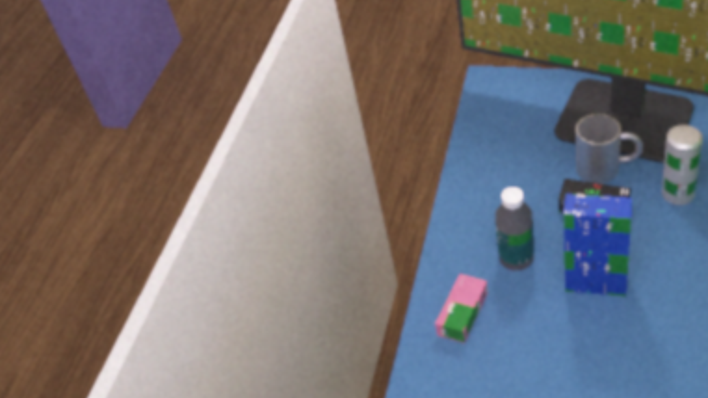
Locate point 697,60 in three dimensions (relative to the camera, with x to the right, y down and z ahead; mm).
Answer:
(548, -220, 1374)

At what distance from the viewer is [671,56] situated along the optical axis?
1394mm

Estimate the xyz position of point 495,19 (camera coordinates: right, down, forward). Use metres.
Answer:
(0.242, -0.308, 1.517)

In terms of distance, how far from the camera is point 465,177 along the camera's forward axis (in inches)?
59.92

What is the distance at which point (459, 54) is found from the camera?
2929mm

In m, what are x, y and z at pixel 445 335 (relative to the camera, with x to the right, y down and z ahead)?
(0.133, 0.197, 1.310)

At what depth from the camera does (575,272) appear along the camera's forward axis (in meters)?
1.289

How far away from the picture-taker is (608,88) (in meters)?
1.597

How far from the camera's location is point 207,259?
50.42 inches

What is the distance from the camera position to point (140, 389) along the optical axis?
1.139m

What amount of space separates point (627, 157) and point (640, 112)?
11.9 centimetres

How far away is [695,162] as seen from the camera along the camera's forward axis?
132.8 centimetres

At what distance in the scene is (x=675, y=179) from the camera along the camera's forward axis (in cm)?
135.5
